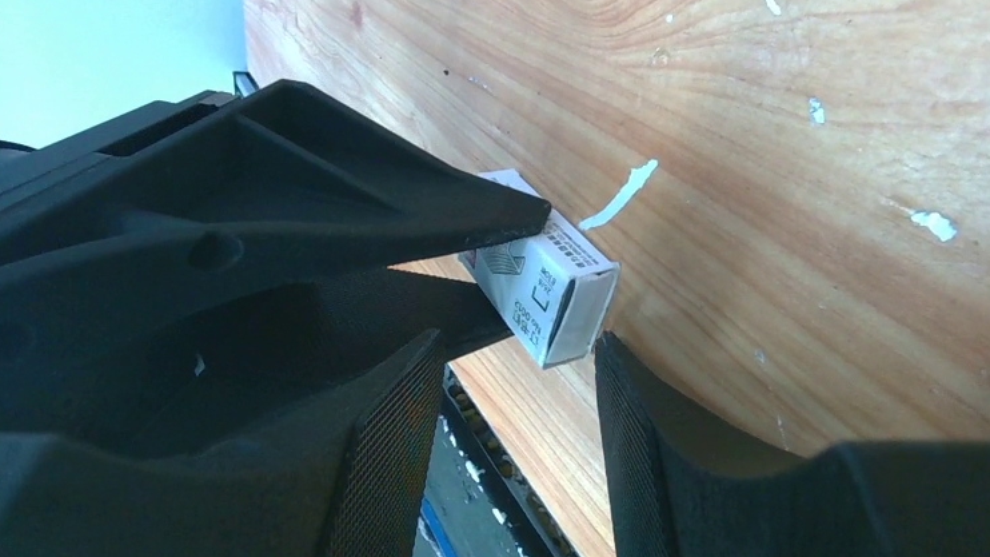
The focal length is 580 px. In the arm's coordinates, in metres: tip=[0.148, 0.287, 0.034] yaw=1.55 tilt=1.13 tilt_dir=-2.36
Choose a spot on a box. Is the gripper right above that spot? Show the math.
Box: pixel (545, 275)
Spot straight below the gripper: (585, 328)
Offset right in the image ≈ 0.003 m
Offset up in the image ≈ 0.018 m
Image right, in the arm's axes = (cos(yaw), sin(yaw)) = (cos(1.55), sin(1.55)) = (0.021, 1.000)
Image up, in the arm's axes = (-sin(yaw), cos(yaw)) = (-1.000, 0.021)
Move = offset right × image right + offset up × image up = 0.003 × (0.021, 1.000) + 0.018 × (-1.000, 0.021) = (-0.018, 0.003) m
Target = tip + move = (0.148, 0.287) + (-0.018, 0.003) = (0.130, 0.290) m
Distance to move = √((-0.018)² + 0.003²) = 0.018 m
Lined up (within 0.02 m)? 0.018 < 0.02, so yes
